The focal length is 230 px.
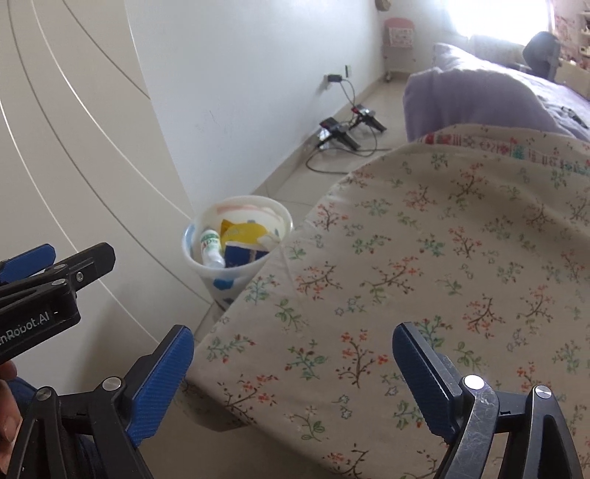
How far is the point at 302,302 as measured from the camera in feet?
0.842

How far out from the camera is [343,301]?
0.250 m

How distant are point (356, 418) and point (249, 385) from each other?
10.8 cm

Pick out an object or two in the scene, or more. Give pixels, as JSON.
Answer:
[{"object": "cloth", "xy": [423, 276]}, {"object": "bin", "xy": [207, 274]}]

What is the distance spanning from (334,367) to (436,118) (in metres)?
0.386

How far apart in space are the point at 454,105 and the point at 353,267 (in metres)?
0.304

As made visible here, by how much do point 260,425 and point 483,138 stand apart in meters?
0.462

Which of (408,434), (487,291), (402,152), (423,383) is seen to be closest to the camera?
(423,383)

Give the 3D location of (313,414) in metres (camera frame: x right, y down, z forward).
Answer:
(0.015, 0.154, 0.177)

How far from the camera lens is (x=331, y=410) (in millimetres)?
178

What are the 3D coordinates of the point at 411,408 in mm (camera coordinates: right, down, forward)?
(107, 151, 163)

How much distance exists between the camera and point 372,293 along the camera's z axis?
24.9 centimetres

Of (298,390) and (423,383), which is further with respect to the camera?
(298,390)

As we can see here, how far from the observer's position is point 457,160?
0.281m

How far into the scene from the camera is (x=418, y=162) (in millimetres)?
321

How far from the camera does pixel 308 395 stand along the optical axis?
190 millimetres

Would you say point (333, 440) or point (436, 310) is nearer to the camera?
point (333, 440)

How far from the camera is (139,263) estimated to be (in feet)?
1.293
